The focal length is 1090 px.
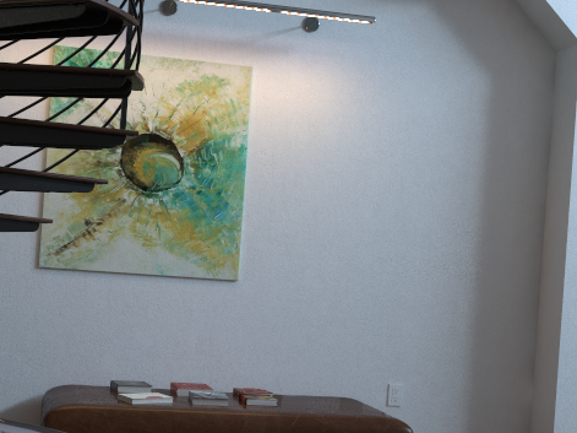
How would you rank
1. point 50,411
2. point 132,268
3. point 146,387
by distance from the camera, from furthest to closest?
point 132,268 > point 146,387 > point 50,411

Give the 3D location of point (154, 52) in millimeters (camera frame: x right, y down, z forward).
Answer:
(-735, -900, 6022)

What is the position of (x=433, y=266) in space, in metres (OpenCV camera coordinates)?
(0.84, 0.29, 6.33)

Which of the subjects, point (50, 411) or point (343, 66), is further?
point (343, 66)

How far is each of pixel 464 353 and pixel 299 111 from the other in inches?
67.4

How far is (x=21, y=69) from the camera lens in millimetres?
4229

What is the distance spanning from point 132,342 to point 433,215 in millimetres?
1878

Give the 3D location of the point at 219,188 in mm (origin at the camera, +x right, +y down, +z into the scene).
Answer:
(-383, -155, 6064)

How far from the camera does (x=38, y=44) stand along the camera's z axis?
589 centimetres

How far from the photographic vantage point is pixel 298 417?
5219mm

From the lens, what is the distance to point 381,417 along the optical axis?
5334 millimetres

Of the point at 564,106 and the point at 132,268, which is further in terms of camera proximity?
the point at 564,106

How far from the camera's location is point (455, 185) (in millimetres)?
6373

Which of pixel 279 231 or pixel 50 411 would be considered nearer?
pixel 50 411

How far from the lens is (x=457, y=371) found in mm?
6337

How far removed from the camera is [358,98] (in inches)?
247

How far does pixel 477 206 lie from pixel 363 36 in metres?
1.19

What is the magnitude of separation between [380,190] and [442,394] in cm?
124

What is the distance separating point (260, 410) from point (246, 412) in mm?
94

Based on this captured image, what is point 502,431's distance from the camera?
6.39m

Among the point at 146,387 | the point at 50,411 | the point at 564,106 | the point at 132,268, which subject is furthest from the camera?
the point at 564,106

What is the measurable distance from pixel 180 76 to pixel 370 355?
6.25 feet

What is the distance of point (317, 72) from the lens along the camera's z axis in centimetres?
622
